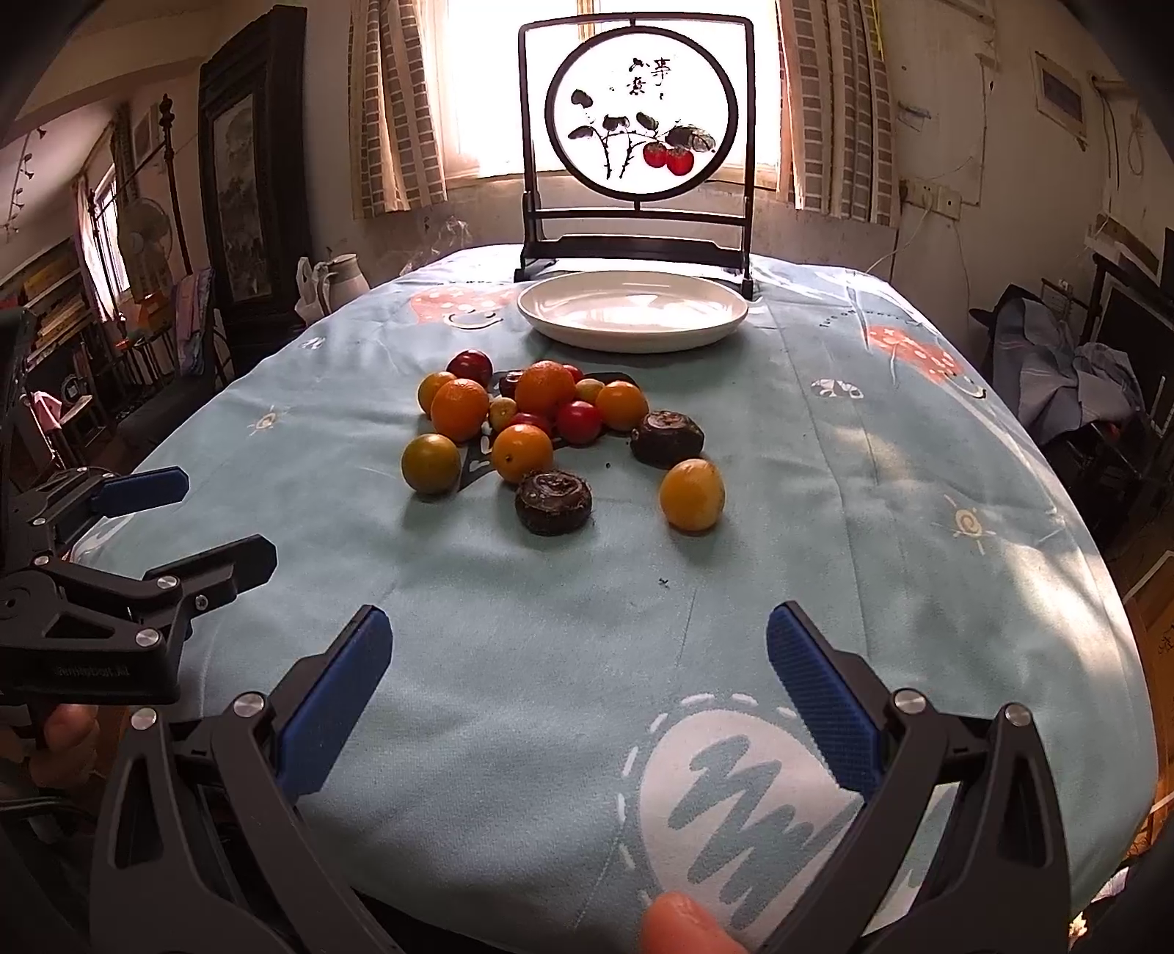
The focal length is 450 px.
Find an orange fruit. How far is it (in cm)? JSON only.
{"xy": [523, 448], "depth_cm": 26.6}
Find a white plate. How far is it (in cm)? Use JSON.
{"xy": [625, 312], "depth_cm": 50.5}
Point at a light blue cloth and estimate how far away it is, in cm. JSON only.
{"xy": [580, 737], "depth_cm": 15.1}
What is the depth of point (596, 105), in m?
0.515
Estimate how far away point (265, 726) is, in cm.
5.8
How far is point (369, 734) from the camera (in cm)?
14.9
